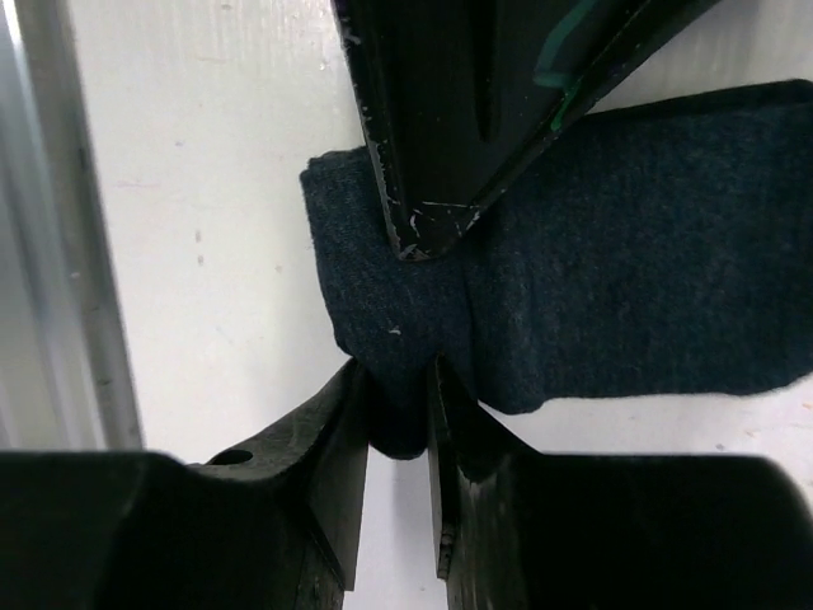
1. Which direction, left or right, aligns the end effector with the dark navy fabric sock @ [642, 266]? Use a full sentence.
To bring the tool in line with the dark navy fabric sock @ [642, 266], nudge it right.
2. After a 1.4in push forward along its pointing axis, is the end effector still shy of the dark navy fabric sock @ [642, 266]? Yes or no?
No.
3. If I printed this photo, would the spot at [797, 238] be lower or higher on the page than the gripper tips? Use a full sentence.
In the photo, the spot at [797, 238] appears higher than the gripper tips.
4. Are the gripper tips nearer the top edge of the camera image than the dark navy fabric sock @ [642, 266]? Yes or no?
No.
